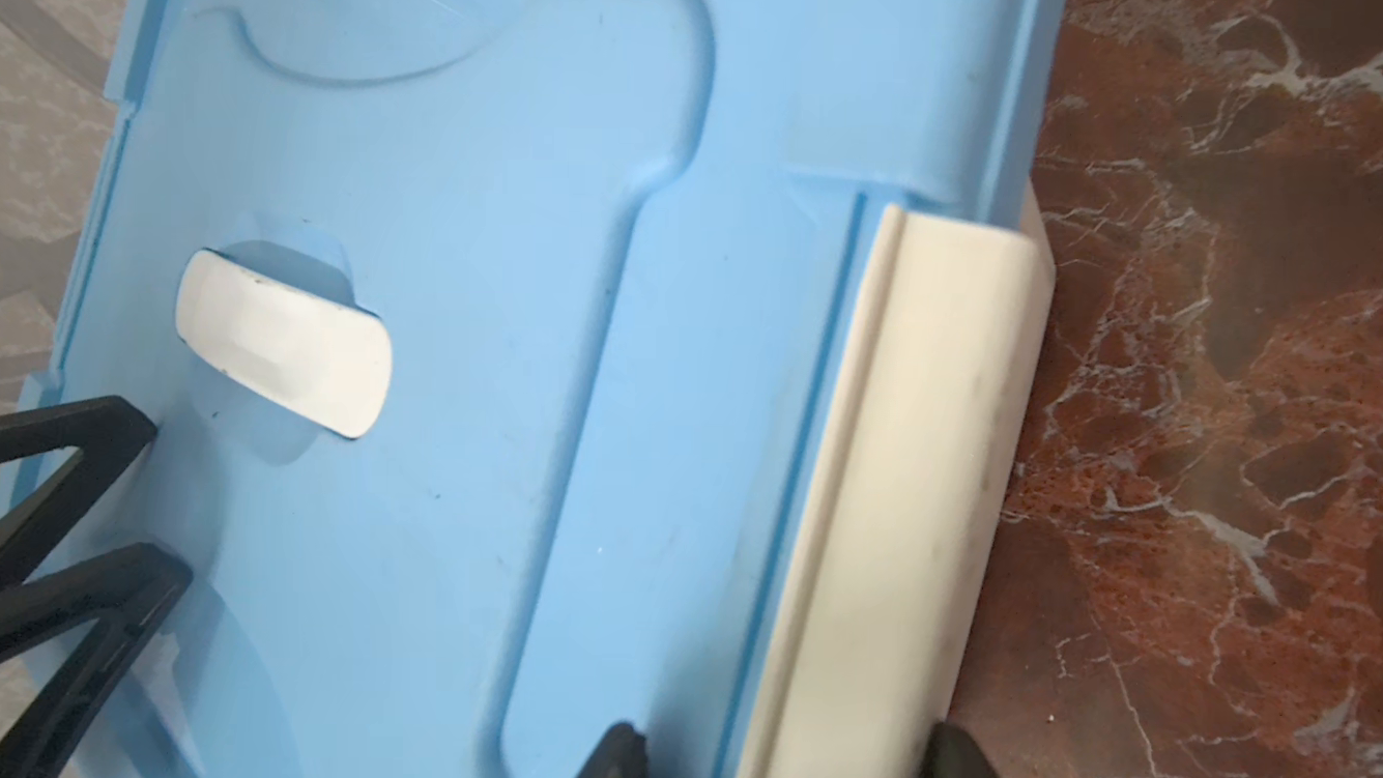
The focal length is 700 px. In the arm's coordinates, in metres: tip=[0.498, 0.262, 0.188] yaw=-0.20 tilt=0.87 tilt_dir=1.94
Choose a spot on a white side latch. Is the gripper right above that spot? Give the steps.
White side latch: at (916, 484)
Where the gripper would land: (767, 756)
Offset right in the picture ~ 0.025 m
Offset up in the picture ~ 0.033 m
Picture right, in the arm's axes = (cos(yaw), sin(yaw)) = (cos(-0.20), sin(-0.20)) = (0.980, -0.199)
Picture up, in the arm's axes = (-sin(yaw), cos(yaw)) = (0.199, 0.980)
Move = offset right * picture right + offset up * picture up = 0.025 * (0.980, -0.199) + 0.033 * (0.199, 0.980) = (0.031, 0.027) m
New position = tip + move = (0.498, 0.262) + (0.031, 0.027) = (0.529, 0.289) m
Distance to move = sqrt(0.031**2 + 0.027**2) = 0.041 m
Lined up (within 0.02 m)? 0.041 >= 0.02, so no
